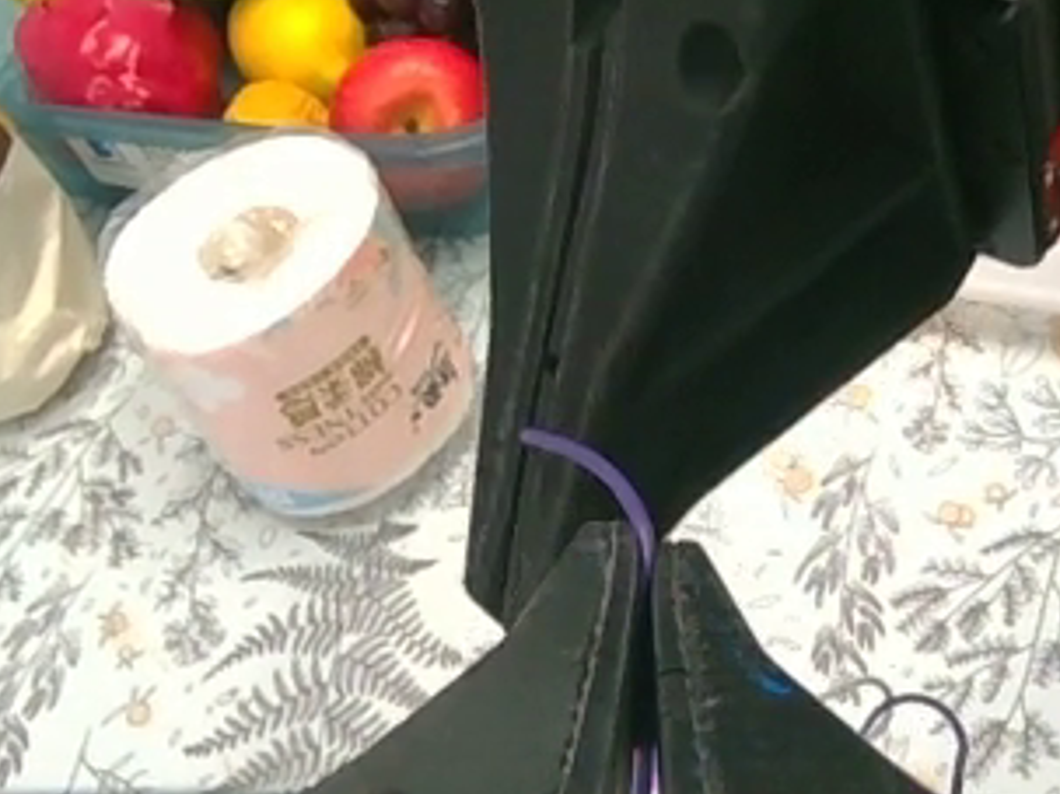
<question>Quick check: is the paper roll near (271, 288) too wide for fingers that open to 50 millimetres?</question>
<answer>yep</answer>
<question>Which horizontal direction must the paper roll itself travel to be centred in the picture?</question>
<answer>right</answer>
